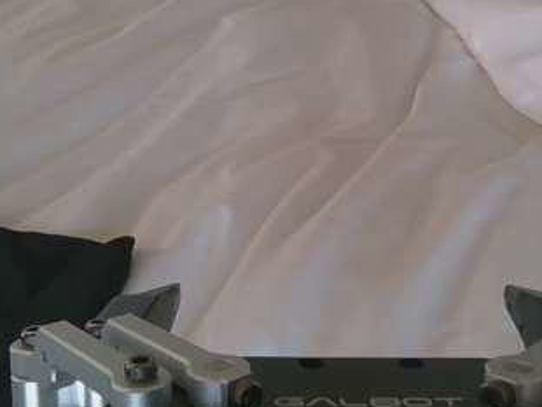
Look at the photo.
Work out how far the surface at (133, 49) is from the camera's viewpoint. (Unit: meters)
Answer:
0.634 m
Which is closest to the camera between the surface at (437, 126) and the surface at (336, 86)?
Answer:
The surface at (437, 126)
distance from camera to the surface at (361, 315) (meters)?
Answer:
0.325 m
0.32 m — is the surface at (70, 177) closer than that to the camera? Yes or no?
Answer:
No
So how far away from us is the surface at (224, 371) in this picture (meters)?
Answer:
0.129 m
